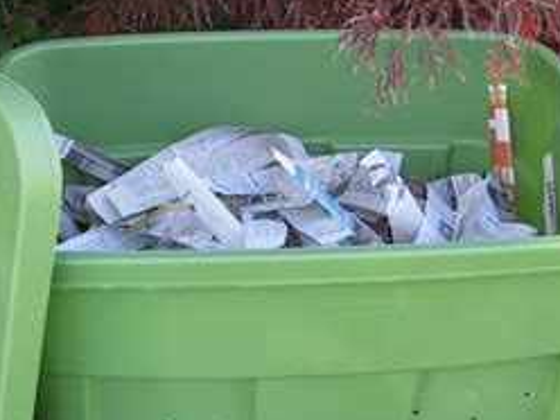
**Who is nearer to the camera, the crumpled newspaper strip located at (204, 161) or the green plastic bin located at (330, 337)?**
the green plastic bin

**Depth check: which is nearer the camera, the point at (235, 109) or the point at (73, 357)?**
the point at (73, 357)

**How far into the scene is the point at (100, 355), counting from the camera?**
about 1.78 m

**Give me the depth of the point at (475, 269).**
about 1.75 m

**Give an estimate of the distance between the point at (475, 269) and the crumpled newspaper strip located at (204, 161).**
about 0.51 m

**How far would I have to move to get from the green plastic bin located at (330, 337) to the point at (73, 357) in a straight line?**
about 0.23 m

